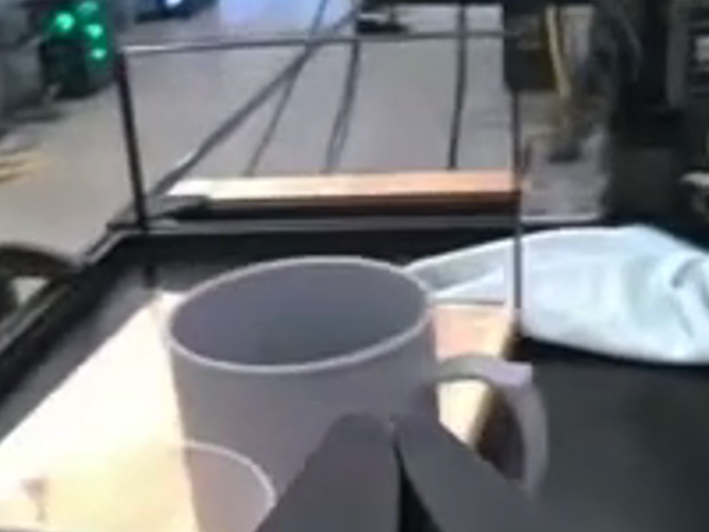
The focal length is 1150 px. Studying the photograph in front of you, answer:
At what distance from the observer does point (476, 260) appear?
2.172ft

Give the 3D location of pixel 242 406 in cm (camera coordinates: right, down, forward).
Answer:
(-3.3, 4.1, 33.2)

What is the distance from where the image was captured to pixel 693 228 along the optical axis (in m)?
0.739

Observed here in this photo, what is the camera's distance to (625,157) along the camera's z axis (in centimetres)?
74.6

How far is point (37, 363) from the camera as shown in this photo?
68.0cm

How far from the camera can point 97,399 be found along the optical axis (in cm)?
53.0

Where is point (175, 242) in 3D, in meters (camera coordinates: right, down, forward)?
(-0.130, -0.016, 0.822)

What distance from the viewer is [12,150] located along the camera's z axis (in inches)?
171.90

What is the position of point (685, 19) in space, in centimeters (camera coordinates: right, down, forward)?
(14.6, -10.9, 51.9)

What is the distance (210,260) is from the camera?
81.5 cm

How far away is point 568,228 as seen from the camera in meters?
0.755

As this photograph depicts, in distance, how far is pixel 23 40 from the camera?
4.761m
